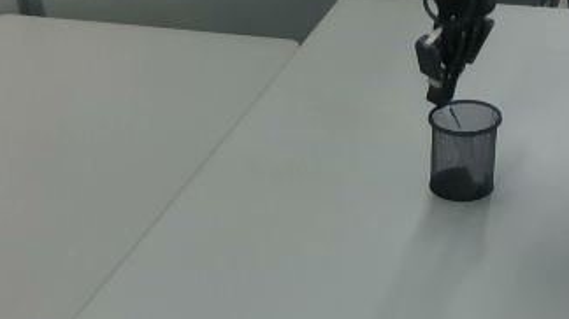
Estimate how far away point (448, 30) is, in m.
1.237
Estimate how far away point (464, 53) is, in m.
1.290
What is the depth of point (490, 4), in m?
1.223
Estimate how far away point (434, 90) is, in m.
1.307
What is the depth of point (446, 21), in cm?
123.3
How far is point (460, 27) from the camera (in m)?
1.253
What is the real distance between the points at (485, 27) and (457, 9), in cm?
9.8
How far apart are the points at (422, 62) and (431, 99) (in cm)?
6.6
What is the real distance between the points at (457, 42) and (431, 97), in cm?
8.3
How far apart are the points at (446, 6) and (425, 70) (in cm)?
8.7
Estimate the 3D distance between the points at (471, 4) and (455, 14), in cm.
2.2
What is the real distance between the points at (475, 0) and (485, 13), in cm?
2.4
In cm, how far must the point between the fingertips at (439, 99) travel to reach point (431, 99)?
2.2
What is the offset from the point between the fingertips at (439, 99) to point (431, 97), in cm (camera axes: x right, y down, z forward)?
-1.4, 0.1, -1.9
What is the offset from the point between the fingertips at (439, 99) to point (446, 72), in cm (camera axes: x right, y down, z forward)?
0.1, -2.3, -5.0
